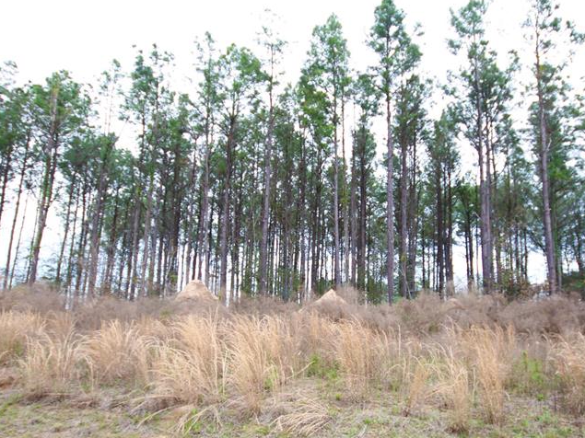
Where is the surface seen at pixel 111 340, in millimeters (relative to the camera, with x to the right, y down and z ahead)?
(-2574, 1769, 5750)

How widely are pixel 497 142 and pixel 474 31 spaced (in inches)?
268

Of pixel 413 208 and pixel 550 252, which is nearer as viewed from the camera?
pixel 550 252

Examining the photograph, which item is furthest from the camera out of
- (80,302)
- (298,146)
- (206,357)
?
(298,146)

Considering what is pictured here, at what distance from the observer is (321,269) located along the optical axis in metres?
32.5

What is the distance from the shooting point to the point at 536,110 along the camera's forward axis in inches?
774

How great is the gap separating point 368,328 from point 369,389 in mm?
2452

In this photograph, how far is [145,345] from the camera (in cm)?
579

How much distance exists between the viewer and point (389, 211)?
19147 millimetres

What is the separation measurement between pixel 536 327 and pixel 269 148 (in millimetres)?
15734

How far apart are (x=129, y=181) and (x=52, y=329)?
25.4m

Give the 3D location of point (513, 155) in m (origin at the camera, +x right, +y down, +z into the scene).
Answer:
(15.78, -4.53, 26.10)

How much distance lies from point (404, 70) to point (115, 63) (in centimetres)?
1659

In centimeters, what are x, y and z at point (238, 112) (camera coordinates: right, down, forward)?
(-284, -580, 2237)

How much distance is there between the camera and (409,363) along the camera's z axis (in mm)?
4788

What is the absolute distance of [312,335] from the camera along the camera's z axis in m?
6.68

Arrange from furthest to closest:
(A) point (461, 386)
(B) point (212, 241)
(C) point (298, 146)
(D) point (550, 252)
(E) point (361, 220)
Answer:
1. (B) point (212, 241)
2. (C) point (298, 146)
3. (E) point (361, 220)
4. (D) point (550, 252)
5. (A) point (461, 386)

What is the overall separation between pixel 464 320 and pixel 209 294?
29.0ft

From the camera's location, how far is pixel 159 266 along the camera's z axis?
97.0ft

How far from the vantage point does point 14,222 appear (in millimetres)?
27648

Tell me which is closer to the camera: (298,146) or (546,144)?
(546,144)

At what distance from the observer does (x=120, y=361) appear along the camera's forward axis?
5.40 metres
